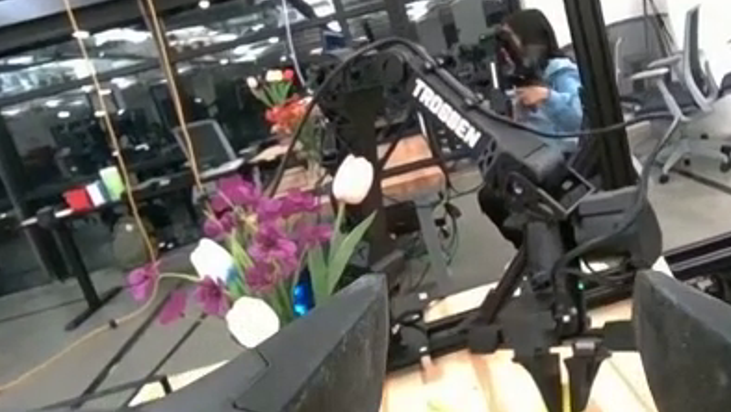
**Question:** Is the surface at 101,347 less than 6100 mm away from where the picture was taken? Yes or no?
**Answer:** Yes.

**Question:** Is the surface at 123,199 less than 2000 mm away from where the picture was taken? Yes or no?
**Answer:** No.

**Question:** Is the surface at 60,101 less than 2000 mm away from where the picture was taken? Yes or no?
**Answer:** No.

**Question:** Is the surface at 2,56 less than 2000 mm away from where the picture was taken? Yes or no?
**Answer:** No.

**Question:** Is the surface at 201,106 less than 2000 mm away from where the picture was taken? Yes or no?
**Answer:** No.

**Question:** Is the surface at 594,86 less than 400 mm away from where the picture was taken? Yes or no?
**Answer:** No.

